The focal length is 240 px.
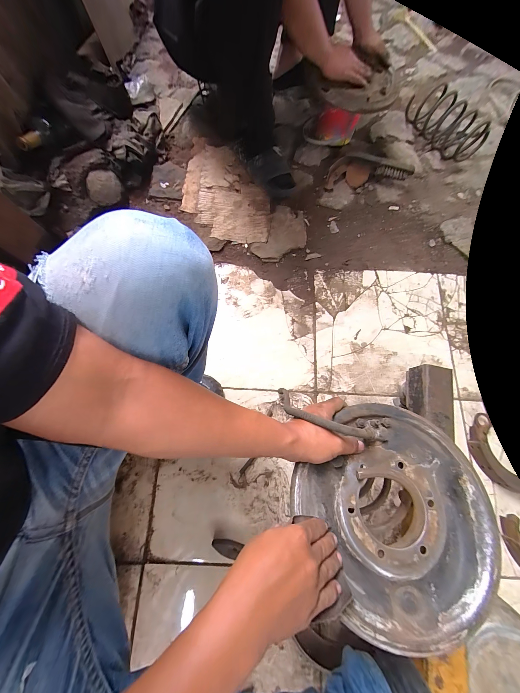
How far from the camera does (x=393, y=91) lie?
0.694 meters

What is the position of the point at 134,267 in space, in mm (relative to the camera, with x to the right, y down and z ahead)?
(-95, -60, 177)

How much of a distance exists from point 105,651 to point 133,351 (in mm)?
345

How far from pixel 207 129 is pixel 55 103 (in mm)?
425

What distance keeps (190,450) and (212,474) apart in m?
0.419

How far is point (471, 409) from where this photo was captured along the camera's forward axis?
0.630 m

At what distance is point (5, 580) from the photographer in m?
0.244

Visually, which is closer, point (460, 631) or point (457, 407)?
point (460, 631)

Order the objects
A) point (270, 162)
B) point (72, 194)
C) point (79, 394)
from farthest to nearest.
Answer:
1. point (270, 162)
2. point (72, 194)
3. point (79, 394)

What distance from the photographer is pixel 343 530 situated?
1.025ft

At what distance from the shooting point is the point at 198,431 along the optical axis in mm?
239

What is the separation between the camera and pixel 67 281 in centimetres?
18.6

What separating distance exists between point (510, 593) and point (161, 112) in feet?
5.631

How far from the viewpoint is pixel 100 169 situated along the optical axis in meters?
0.678

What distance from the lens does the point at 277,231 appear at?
30.04 inches

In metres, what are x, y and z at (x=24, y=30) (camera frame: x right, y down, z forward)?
(-0.567, -0.761, 0.567)

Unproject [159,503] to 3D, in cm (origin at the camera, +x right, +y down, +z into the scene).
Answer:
(-24.6, 38.3, 57.3)

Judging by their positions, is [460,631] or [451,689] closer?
[460,631]

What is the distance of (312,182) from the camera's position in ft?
2.670

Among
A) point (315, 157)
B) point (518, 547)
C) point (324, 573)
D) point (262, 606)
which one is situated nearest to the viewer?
point (262, 606)

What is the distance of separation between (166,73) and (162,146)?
0.367 m

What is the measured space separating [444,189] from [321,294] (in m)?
0.575

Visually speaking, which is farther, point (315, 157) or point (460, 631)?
point (315, 157)
